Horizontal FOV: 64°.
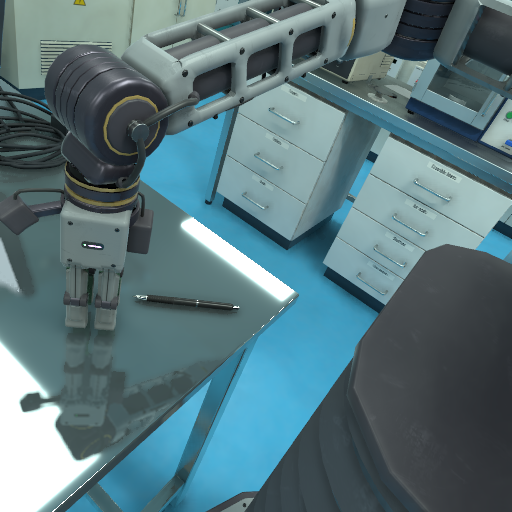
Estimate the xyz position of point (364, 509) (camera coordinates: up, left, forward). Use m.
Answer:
(-0.142, -0.061, 0.227)

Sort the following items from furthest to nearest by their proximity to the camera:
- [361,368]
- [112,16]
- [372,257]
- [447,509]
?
[112,16]
[372,257]
[361,368]
[447,509]

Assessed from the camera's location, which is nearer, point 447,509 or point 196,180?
point 447,509

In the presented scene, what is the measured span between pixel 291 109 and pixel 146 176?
0.957m

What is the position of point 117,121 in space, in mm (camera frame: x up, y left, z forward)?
(98, 101, 295)

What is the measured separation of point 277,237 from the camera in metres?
2.135

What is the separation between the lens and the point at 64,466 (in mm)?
354

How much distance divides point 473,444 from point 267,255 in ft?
6.002

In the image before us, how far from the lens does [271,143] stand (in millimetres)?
1865

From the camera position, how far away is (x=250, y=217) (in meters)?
2.190

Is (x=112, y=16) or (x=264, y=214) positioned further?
(x=112, y=16)

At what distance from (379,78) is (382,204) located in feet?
2.245

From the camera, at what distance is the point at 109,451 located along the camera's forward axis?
0.374 metres

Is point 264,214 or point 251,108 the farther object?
point 264,214

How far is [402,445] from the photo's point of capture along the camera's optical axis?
209 millimetres

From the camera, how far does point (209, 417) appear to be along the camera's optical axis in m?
0.803

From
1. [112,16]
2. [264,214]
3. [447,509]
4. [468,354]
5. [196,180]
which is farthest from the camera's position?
[112,16]

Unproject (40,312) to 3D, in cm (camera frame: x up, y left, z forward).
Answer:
(-6.5, 24.8, 46.6)

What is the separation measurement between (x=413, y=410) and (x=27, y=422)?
0.338 metres

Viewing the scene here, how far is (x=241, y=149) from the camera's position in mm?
1973

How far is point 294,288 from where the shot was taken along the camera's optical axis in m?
1.911

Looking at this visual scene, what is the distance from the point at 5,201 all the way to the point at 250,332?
12.47 inches

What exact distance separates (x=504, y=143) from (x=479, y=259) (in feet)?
4.180
